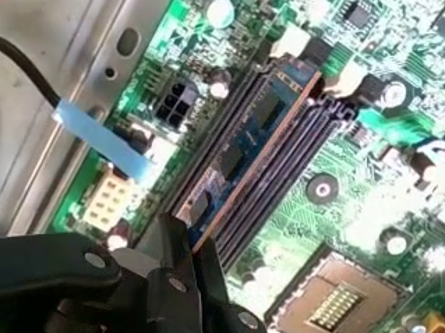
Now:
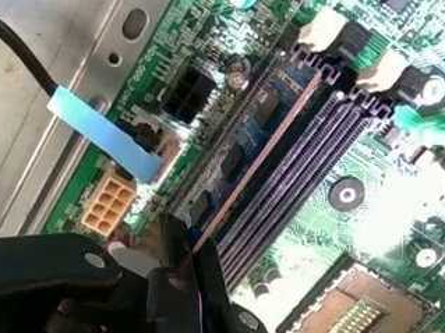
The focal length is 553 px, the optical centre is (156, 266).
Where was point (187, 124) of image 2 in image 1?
[176, 129]
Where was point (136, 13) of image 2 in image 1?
[128, 32]
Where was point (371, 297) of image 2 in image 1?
[349, 283]
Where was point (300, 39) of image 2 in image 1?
[271, 53]
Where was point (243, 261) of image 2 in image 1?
[230, 252]
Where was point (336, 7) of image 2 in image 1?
[305, 24]
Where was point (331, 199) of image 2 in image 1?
[308, 194]
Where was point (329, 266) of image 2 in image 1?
[310, 256]
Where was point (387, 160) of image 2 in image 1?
[357, 158]
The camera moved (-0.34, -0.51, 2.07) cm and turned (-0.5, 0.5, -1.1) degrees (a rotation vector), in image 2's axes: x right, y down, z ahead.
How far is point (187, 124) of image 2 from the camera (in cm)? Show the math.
Same point in image 1: (176, 129)
Lens distortion: small
Without the rotation = (176, 129) rotated by (0.5, -0.5, 1.1) degrees = (174, 124)
Disparity in x = 174 - 187 = -13 px
Pixels from centre = 174 - 156 = 18 px
Depth = (focal length * move right - pixels from centre * move ahead) / disparity = (553 * (-0.34) - 18 * 2.07) / (-13) = (-188.02 - 37.26) / (-13) = -225.28 / (-13) = 17.3 cm
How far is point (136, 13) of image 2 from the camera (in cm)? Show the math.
Same point in image 1: (128, 32)
Lens distortion: small
Without the rotation = (128, 32) rotated by (0.5, -0.5, 1.1) degrees = (128, 26)
Disparity in y = 26 - 13 = 13 px
Pixels from centre = 26 - 266 = -240 px
Depth = (focal length * move down - pixels from centre * move ahead) / disparity = (553 * (-0.51) - (-240) * 2.07) / 13 = (-282.03 - (-496.8)) / 13 = 214.77 / 13 = 16.5 cm
